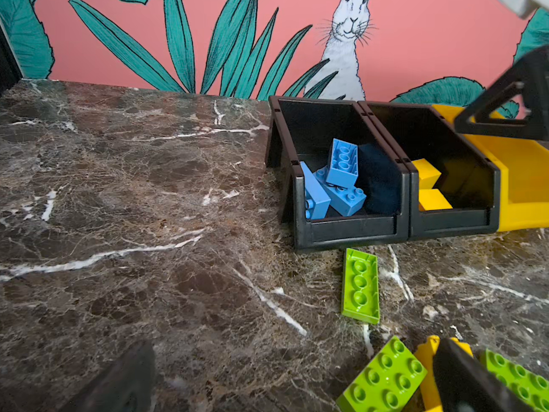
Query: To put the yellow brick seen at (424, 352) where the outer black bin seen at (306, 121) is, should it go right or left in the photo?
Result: Left
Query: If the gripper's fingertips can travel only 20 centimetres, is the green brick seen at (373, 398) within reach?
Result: Yep
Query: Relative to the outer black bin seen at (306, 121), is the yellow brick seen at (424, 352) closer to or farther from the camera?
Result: Closer
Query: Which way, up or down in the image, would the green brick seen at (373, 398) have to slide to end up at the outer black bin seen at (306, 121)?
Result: Up
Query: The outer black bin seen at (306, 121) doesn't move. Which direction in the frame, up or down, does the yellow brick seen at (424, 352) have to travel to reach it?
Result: Up
